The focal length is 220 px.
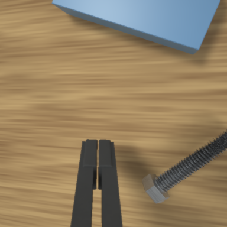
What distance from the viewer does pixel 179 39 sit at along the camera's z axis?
0.128 metres

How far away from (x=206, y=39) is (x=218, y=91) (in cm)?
3.5

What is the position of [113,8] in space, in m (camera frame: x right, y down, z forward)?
(0.000, -0.063, 0.133)

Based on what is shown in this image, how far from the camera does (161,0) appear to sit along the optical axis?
0.127 m

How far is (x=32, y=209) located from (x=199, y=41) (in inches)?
7.54

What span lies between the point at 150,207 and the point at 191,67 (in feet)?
0.356

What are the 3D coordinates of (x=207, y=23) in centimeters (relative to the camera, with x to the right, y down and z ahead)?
(5.1, -4.9, 12.4)

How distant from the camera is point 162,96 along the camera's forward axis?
159 mm

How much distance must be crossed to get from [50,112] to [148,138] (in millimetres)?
82

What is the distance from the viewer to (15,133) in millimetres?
190

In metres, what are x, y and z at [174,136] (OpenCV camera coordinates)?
(0.044, 0.016, 0.161)

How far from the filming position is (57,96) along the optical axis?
0.176 m

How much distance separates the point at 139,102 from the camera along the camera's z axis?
163 mm

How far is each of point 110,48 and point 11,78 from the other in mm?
89

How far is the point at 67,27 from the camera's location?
0.166 metres

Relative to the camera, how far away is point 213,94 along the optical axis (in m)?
0.152

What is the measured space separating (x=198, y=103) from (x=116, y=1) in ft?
0.282

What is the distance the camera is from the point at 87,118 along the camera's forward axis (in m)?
0.173
